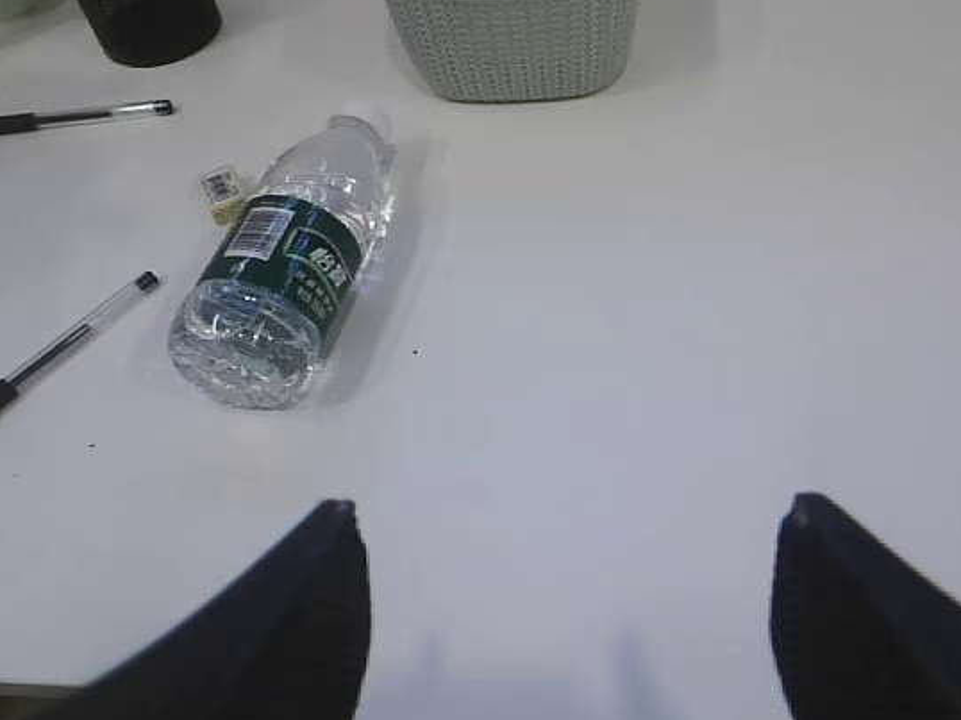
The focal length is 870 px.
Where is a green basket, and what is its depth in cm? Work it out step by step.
Pixel: (506, 15)
Opposite edges: (392, 23), (635, 23)
Size in pixels = 635 - 392 = 243 px
Real size ~ 13.8 cm
Distance = focal length * real size / size in pixels = 870 * 13.8 / 243 = 49.4 cm
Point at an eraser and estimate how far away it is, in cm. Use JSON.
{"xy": [220, 186], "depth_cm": 48.4}
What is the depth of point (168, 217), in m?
0.489
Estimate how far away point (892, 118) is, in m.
0.501
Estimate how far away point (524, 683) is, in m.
0.322
